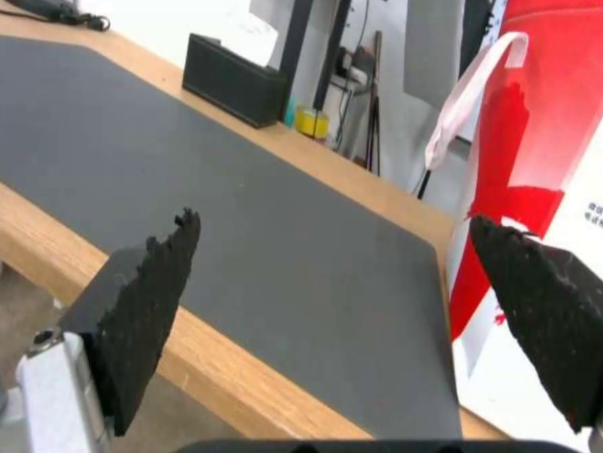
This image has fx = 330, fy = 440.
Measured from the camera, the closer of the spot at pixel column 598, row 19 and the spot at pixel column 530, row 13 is the spot at pixel column 598, row 19.
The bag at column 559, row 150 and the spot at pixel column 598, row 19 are 6.9 cm apart.
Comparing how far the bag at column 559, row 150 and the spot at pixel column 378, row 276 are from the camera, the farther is the spot at pixel column 378, row 276.
